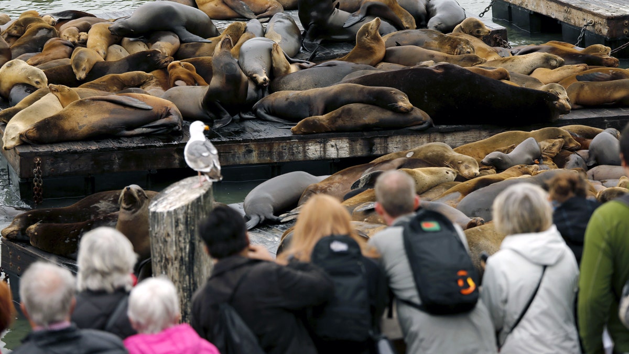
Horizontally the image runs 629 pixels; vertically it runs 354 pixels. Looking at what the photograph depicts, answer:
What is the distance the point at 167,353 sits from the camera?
17.9 feet

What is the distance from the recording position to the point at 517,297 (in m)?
6.20

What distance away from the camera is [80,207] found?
1387 centimetres

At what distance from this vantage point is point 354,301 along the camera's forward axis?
5.96 metres

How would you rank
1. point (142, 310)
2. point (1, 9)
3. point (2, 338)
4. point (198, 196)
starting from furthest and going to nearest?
point (1, 9)
point (2, 338)
point (198, 196)
point (142, 310)

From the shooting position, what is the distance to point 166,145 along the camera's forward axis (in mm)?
17312

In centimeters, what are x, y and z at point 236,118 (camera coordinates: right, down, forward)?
(-93, -70, 1936)

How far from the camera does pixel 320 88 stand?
63.0 ft

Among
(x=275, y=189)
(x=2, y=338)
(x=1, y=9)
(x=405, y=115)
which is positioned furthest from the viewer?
(x=1, y=9)

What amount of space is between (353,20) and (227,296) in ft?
64.7

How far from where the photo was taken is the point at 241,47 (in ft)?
69.2

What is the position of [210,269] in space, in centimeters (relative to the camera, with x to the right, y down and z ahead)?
(-55, 49, 856)

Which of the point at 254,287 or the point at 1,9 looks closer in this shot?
the point at 254,287

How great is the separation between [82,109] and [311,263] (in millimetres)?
11797

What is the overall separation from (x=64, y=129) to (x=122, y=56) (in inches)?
234

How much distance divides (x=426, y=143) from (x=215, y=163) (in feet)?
31.2

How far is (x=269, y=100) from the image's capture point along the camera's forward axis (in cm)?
1936

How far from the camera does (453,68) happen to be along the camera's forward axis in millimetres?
18828

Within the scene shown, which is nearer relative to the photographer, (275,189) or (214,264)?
(214,264)

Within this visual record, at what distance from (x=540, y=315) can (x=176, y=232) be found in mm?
2294

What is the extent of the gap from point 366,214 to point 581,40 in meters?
19.7

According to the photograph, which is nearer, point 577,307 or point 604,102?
point 577,307

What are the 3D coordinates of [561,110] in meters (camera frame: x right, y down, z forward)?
(2.83, -0.76, 18.64)
